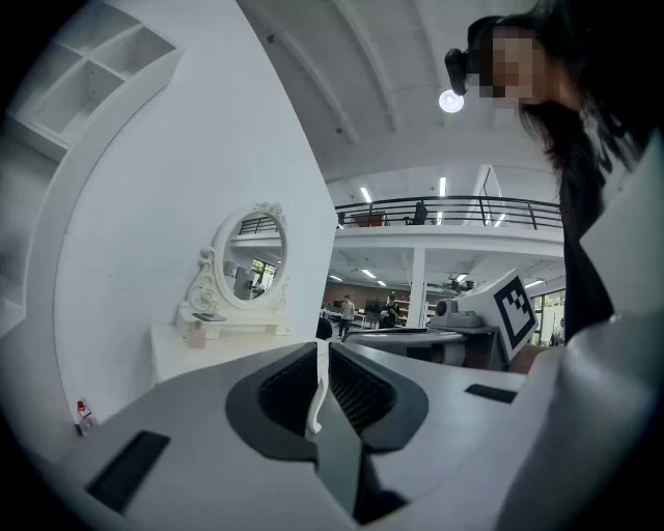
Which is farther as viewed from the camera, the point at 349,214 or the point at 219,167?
the point at 349,214

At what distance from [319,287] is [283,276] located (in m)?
0.52

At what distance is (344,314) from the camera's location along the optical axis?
620.0 centimetres

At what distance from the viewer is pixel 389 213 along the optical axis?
3.83m

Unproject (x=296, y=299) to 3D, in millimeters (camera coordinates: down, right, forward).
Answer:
(275, -274, 1232)

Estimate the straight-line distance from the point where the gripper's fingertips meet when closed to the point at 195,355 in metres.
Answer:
0.68

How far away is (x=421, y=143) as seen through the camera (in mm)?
3419

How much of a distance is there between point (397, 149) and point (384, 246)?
3.17 meters

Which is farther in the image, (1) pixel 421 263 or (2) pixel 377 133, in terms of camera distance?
(2) pixel 377 133

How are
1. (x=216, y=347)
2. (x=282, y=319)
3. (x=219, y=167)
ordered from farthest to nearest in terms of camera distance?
1. (x=282, y=319)
2. (x=219, y=167)
3. (x=216, y=347)

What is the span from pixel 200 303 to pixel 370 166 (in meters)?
5.46

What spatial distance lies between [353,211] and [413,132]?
9.728 ft

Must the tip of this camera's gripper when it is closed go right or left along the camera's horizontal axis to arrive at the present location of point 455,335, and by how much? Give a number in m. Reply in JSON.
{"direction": "right", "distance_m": 0.098}

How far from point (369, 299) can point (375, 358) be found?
6400 millimetres

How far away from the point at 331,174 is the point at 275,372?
5.95 meters

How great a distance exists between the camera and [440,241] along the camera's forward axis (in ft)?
9.03

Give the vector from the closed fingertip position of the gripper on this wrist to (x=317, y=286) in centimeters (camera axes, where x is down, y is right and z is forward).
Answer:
(15.6, -12.6, 139.7)

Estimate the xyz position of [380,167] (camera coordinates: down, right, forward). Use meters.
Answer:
(-3.104, 1.586, 4.361)

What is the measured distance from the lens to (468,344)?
10.2 cm

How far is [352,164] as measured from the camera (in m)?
4.61

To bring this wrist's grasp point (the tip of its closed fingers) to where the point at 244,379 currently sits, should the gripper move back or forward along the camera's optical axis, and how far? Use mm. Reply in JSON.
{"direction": "back", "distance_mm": 52}

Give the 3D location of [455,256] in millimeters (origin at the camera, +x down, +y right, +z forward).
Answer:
(-195, 2829, 2967)

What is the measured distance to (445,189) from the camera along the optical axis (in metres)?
4.34

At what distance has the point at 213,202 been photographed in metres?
0.67

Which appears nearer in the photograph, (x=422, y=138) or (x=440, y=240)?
(x=440, y=240)

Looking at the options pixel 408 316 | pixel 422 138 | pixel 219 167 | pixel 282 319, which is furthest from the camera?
pixel 422 138

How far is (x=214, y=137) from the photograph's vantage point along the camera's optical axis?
0.59 meters
